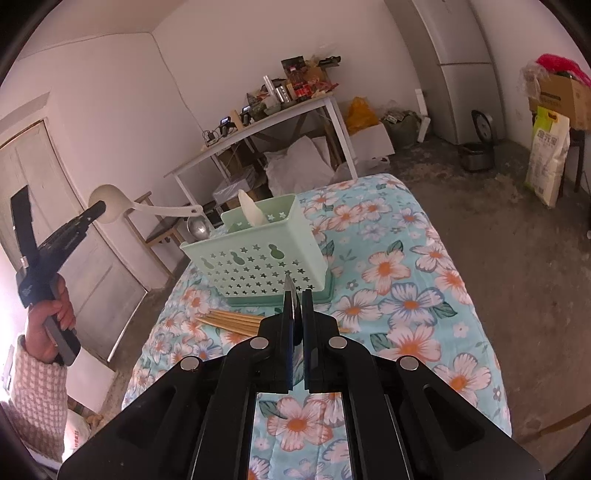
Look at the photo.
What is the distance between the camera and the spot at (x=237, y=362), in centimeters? About 6.6 cm.
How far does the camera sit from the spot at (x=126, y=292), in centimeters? Estimated at 149.0 cm.
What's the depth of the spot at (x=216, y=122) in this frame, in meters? Somewhere near 2.216 m.
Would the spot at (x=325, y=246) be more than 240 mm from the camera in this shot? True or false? True
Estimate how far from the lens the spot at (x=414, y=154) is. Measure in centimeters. Estimated at 165.1 cm.
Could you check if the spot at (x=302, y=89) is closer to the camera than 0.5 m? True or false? False
